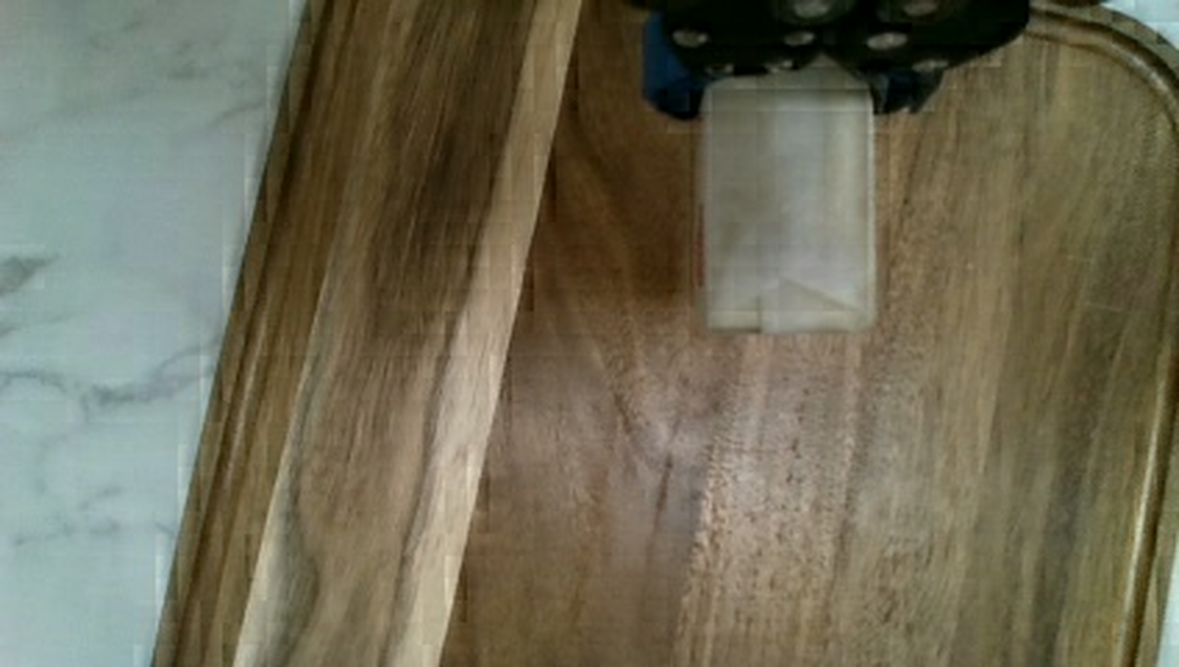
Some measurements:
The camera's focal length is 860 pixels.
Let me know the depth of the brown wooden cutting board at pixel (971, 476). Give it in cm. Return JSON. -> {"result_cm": 28}
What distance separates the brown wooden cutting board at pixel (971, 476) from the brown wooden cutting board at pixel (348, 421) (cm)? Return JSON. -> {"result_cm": 21}
